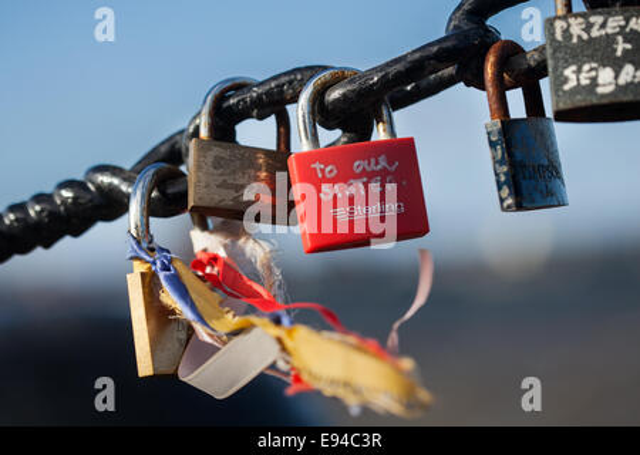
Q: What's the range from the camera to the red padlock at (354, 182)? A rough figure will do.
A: 0.40 m, roughly.
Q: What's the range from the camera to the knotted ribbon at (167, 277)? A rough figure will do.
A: 0.41 m, roughly.
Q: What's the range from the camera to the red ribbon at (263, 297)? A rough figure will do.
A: 0.41 m, roughly.
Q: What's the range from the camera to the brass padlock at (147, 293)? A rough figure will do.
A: 0.43 m, roughly.
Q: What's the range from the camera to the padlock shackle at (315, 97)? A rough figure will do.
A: 0.40 m, roughly.
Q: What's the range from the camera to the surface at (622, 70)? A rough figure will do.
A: 0.34 m, roughly.
